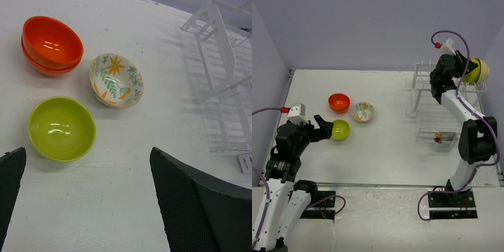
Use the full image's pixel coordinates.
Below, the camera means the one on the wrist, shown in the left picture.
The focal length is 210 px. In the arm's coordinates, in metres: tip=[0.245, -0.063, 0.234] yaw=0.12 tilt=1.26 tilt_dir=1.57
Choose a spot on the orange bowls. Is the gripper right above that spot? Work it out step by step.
Orange bowls: at (52, 45)
Going straight down, the gripper lands at: (43, 190)
Error right in the picture ≈ -0.016 m (measured parallel to the ground, though from here the point appears right of the landing spot)
Error up in the picture ≈ 0.271 m
Picture right, in the arm's axes = (cos(yaw), sin(yaw)) = (cos(0.12), sin(0.12)) = (0.993, 0.120)
Picture up, in the arm's axes = (-sin(yaw), cos(yaw)) = (-0.120, 0.993)
Move = error right × picture right + error up × picture up = -0.016 × (0.993, 0.120) + 0.271 × (-0.120, 0.993) = (-0.048, 0.267) m
New position = tip + move = (0.245, -0.063) + (-0.048, 0.267) = (0.197, 0.204) m
Length of the move = √((-0.048)² + 0.267²) = 0.271 m
Lined up (within 0.02 m)? 0.271 ≥ 0.02, so no
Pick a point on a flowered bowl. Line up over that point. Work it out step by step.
Flowered bowl: at (115, 80)
Going straight down, the gripper lands at: (43, 190)
Error right in the picture ≈ 0.133 m
Error up in the picture ≈ 0.240 m
Picture right, in the arm's axes = (cos(yaw), sin(yaw)) = (cos(0.12), sin(0.12)) = (0.993, 0.120)
Picture up, in the arm's axes = (-sin(yaw), cos(yaw)) = (-0.120, 0.993)
Move = error right × picture right + error up × picture up = 0.133 × (0.993, 0.120) + 0.240 × (-0.120, 0.993) = (0.103, 0.254) m
New position = tip + move = (0.245, -0.063) + (0.103, 0.254) = (0.348, 0.191) m
Length of the move = √(0.103² + 0.254²) = 0.274 m
Lined up to begin with (within 0.02 m)? 0.274 ≥ 0.02, so no
